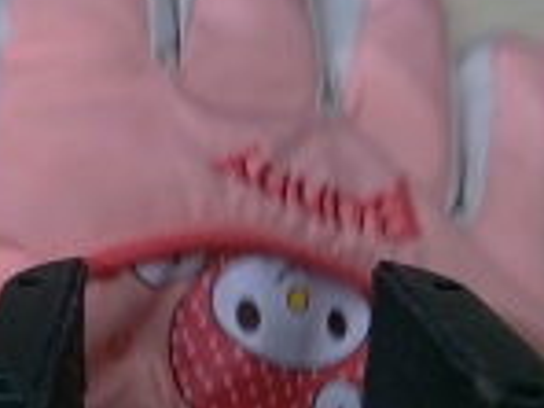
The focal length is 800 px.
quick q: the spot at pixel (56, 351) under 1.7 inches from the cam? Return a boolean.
false

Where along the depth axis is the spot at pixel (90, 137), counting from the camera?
approx. 4.9 inches

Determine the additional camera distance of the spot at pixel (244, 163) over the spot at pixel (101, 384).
approx. 1.3 inches

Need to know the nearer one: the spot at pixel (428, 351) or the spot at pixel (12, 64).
the spot at pixel (428, 351)

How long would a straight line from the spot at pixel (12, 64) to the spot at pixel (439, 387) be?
approx. 3.4 inches

